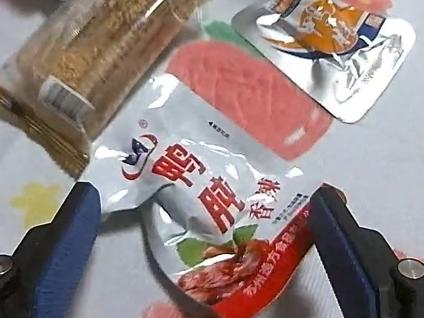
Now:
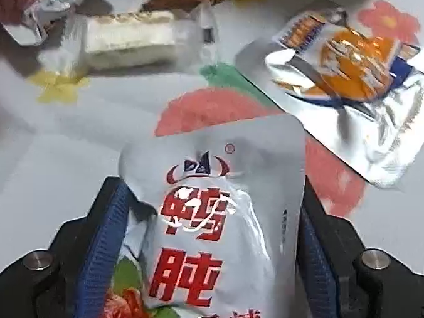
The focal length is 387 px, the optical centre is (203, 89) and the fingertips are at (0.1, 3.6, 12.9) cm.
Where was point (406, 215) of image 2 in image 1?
[367, 146]
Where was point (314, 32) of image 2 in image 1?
[297, 1]
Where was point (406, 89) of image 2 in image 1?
[370, 48]
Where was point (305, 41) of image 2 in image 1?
[289, 7]
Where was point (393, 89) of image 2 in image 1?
[360, 47]
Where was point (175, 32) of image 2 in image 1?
out of view
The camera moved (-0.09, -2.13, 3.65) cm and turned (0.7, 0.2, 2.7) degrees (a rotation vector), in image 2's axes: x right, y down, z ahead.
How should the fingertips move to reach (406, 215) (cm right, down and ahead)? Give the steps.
Same point in image 1: (367, 146)
Lens distortion: too large to triangulate
Depth ~ 11.7 cm
Right of the camera ~ 7.1 cm
Down from the camera ~ 4.4 cm
From the fingertips = (right, down, depth) - fingertips = (7.1, 4.4, 11.7) - (0.1, 3.6, 12.9) = (7.0, 0.8, -1.2) cm
Between the fingers? no
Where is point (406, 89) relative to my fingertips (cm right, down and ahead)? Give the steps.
Same point in image 1: (370, 48)
Lens distortion: too large to triangulate
Depth ~ 13.8 cm
Right of the camera ~ 8.0 cm
Down from the camera ~ 0.0 cm
From the fingertips = (right, down, depth) - fingertips = (8.0, 0.0, 13.8) - (0.1, 3.6, 12.9) = (7.9, -3.6, 0.9) cm
Between the fingers? no
